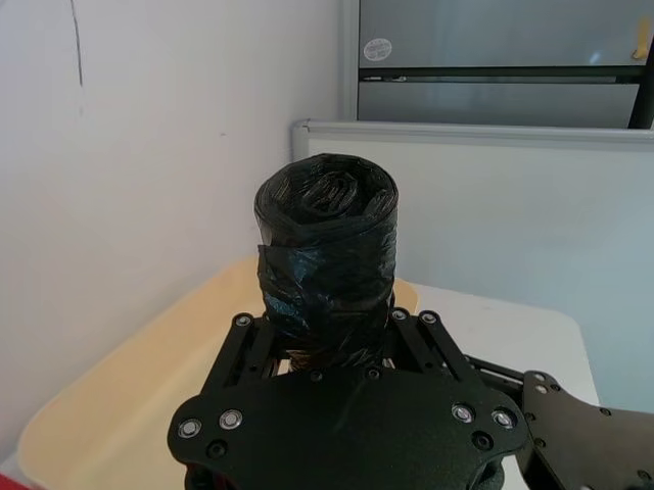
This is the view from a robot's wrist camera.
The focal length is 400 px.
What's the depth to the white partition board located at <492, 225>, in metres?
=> about 0.746 m
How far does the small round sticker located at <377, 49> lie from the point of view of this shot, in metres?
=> about 1.040 m
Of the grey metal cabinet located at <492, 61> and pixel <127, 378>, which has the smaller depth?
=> pixel <127, 378>
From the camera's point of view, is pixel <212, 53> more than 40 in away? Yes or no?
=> no
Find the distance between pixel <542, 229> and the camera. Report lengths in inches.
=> about 28.5 in
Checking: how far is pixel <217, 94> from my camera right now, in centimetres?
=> about 51.3 cm
